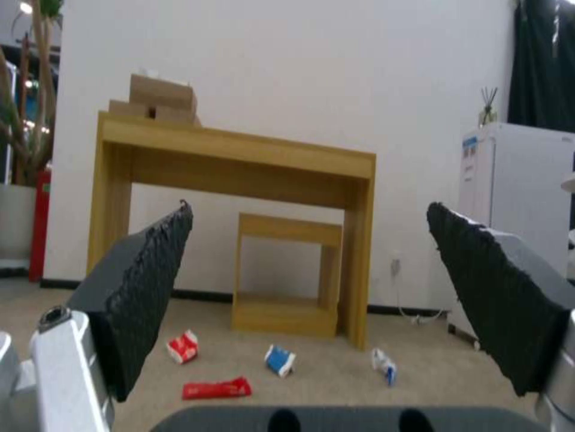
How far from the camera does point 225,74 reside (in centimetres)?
204.9

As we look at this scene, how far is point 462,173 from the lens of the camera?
193.9cm

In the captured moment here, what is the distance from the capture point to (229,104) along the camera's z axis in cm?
205.3

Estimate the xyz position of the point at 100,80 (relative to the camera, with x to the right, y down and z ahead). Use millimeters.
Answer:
(-1259, -677, 1930)

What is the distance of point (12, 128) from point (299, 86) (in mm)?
2136

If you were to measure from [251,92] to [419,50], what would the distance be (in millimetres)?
1350

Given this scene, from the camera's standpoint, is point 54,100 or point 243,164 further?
point 54,100

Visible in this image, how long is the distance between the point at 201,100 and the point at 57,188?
1031mm

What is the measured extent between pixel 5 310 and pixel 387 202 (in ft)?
7.813

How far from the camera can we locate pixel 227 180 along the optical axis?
1752 mm

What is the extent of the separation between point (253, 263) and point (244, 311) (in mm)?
495

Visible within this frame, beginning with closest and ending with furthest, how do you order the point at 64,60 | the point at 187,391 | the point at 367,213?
the point at 187,391 < the point at 367,213 < the point at 64,60

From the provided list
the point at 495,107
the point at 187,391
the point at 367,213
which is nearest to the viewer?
the point at 187,391

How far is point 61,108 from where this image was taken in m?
1.893

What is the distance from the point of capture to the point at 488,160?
5.667 ft

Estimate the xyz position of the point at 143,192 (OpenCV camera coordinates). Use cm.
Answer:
(-99.5, -11.7, 198.1)

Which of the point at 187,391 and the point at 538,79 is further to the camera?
the point at 538,79

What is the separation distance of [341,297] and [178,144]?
114.7 centimetres

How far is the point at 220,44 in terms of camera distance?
6.706 feet

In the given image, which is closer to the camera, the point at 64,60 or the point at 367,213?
the point at 367,213

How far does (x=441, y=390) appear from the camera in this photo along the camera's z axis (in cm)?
121.2

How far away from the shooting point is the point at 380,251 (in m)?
2.221

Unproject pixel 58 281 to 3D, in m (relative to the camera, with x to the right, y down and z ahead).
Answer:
(-1.481, 0.320, 1.853)
